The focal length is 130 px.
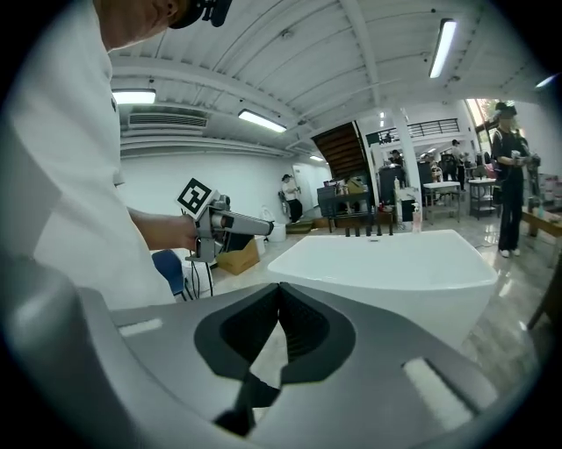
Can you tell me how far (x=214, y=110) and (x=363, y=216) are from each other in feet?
11.786

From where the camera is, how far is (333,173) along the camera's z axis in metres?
4.882

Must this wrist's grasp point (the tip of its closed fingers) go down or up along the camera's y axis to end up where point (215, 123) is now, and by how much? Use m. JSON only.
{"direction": "up", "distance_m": 2.033}

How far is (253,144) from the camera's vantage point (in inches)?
125.14

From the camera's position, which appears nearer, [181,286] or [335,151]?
[181,286]

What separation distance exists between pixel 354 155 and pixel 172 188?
5.181 metres

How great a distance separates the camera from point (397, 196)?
2086 mm

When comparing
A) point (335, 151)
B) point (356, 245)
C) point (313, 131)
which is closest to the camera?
point (356, 245)

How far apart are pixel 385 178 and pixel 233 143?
3641 millimetres

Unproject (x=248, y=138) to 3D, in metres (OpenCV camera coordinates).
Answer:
(-0.853, -2.198, 3.148)

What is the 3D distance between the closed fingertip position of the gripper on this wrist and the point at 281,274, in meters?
0.859

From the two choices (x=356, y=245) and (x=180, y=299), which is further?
(x=180, y=299)

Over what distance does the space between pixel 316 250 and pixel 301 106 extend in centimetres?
283.0

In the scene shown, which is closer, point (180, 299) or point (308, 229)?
point (180, 299)

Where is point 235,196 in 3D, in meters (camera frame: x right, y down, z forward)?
(-1.117, -0.588, 3.152)

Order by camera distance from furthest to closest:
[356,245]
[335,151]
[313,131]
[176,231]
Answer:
[335,151] → [313,131] → [356,245] → [176,231]

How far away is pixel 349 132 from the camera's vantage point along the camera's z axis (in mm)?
3202

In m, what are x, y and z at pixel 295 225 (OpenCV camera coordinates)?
(0.440, 0.158, 4.017)

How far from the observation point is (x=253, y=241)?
94.65 inches

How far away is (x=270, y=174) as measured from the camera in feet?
13.515

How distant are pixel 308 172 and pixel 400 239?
546.4 centimetres

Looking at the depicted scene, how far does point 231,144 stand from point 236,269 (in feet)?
8.615

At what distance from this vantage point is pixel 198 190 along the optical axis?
21.2cm

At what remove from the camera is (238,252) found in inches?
84.75

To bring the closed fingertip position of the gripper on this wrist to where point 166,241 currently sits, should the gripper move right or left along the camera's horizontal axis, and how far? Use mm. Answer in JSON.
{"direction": "left", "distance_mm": 230}

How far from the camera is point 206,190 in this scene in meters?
0.212

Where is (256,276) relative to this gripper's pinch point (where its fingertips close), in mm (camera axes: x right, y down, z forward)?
(-374, 833, 1874)
